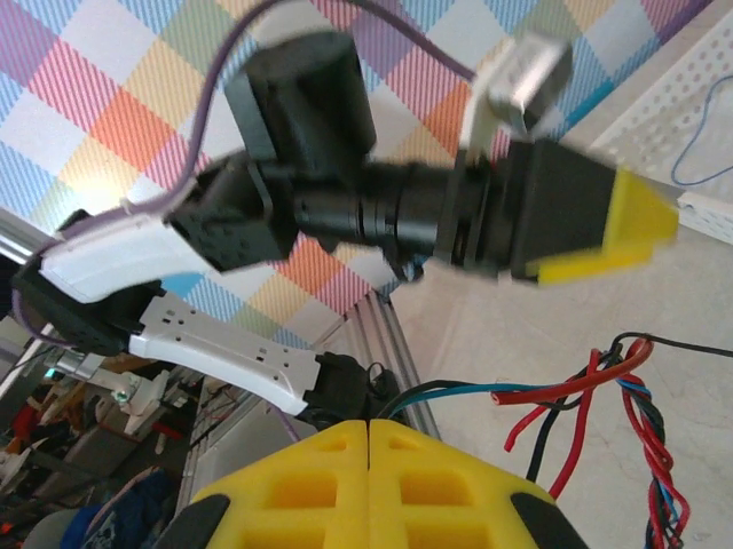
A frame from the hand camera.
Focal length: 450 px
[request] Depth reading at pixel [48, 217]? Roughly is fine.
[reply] 69 cm
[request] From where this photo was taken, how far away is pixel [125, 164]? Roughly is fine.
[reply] 67 cm
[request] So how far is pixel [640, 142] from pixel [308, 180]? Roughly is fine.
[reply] 43 cm
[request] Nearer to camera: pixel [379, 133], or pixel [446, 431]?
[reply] Pixel [446, 431]
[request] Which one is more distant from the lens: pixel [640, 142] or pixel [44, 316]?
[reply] Pixel [640, 142]
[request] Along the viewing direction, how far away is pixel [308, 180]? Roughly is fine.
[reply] 26 cm
